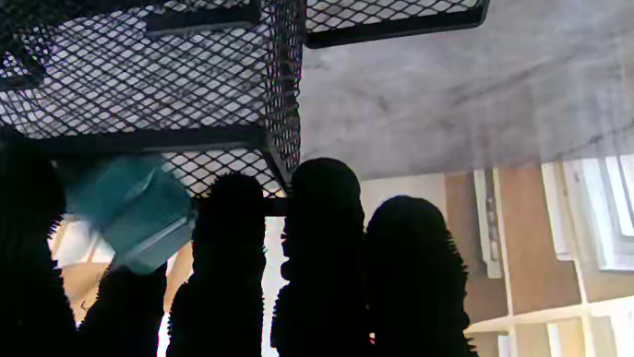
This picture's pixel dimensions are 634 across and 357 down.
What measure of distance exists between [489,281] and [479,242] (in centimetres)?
2.7

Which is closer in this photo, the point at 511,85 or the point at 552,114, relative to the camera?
the point at 511,85

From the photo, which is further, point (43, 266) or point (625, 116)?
point (625, 116)

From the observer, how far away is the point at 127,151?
0.104 meters

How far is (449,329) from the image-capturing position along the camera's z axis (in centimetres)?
8.9

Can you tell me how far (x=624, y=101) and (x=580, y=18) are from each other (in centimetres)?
8.4

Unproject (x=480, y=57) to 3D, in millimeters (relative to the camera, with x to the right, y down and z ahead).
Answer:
(71, -54, 253)

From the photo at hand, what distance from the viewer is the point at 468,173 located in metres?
0.380

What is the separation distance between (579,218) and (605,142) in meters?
0.046

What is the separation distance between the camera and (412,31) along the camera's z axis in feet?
0.555

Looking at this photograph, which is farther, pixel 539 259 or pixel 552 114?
pixel 539 259

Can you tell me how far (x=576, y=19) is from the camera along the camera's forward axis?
23.0cm

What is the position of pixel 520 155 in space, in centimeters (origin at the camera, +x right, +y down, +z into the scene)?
(12.3, -1.4, 35.5)

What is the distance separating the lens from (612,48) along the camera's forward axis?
0.823 ft

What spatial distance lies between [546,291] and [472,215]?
0.063 meters

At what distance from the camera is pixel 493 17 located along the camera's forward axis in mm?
228

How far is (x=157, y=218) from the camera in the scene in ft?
0.351
